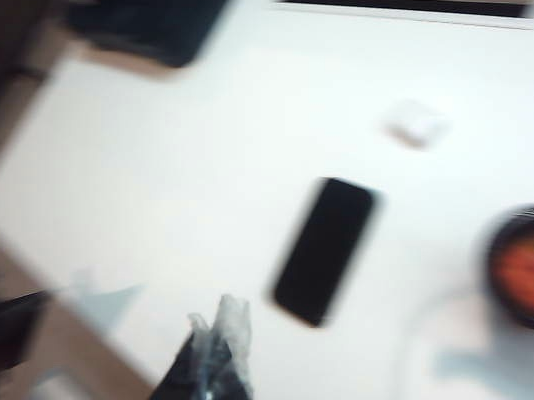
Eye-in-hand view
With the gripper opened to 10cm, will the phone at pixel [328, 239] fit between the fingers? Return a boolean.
True

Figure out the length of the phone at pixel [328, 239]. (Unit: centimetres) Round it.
Around 16cm long.

